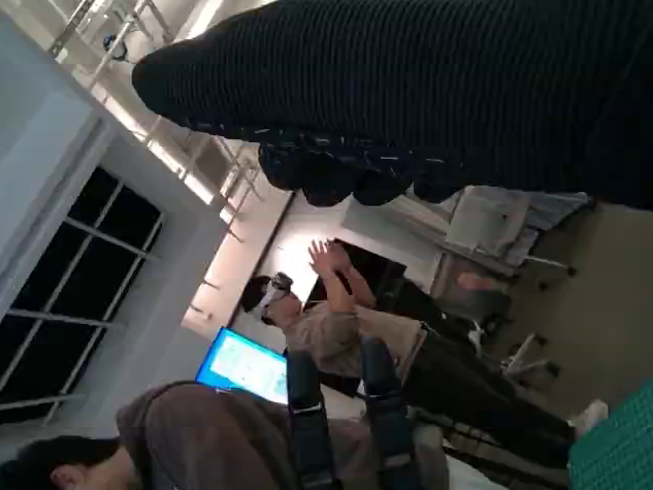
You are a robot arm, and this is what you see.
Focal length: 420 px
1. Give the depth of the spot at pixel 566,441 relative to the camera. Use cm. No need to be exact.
around 163 cm
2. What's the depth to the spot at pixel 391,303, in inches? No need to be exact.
around 100 in
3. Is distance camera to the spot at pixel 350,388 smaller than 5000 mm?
yes
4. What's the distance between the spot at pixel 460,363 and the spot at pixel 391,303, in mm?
around 969 mm
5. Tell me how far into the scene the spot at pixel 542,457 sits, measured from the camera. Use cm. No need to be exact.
around 160 cm
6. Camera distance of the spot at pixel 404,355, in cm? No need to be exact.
around 158 cm
